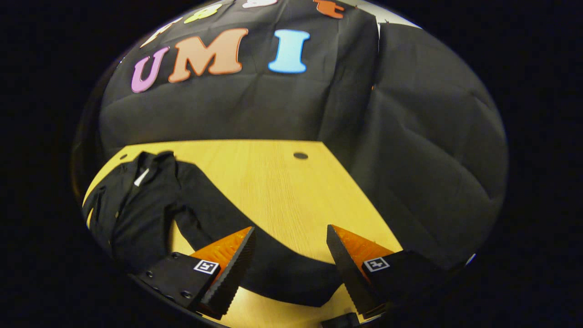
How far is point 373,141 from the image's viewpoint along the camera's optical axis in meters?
0.648

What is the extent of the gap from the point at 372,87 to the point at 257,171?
0.782 m

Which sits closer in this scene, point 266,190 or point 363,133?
point 266,190

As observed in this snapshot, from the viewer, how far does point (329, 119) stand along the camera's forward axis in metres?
0.647

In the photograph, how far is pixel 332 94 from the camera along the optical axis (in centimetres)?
57.6

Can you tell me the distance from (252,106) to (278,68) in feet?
0.751

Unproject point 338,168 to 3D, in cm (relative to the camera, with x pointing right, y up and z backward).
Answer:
(15.9, 3.5, -44.9)

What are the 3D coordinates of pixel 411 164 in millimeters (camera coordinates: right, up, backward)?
(540, 71, -492)

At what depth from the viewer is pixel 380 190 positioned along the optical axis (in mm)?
643

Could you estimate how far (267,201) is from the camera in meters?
0.297

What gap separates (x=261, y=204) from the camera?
0.287 meters

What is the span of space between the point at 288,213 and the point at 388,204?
598mm

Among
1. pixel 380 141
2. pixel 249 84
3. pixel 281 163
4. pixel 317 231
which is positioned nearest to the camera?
pixel 317 231

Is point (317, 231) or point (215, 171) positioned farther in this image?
point (215, 171)

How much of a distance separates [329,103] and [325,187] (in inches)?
19.48

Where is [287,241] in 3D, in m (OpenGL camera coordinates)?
(-0.001, -0.112, -0.220)

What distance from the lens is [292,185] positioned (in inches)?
13.76

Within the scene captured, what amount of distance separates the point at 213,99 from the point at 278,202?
0.595 m

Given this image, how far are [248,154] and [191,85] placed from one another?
508 mm

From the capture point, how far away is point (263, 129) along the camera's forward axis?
64.0cm

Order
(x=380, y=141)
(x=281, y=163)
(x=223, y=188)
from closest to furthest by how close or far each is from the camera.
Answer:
(x=223, y=188)
(x=281, y=163)
(x=380, y=141)

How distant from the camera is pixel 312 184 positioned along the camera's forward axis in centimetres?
36.0

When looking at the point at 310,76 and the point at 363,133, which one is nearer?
the point at 310,76
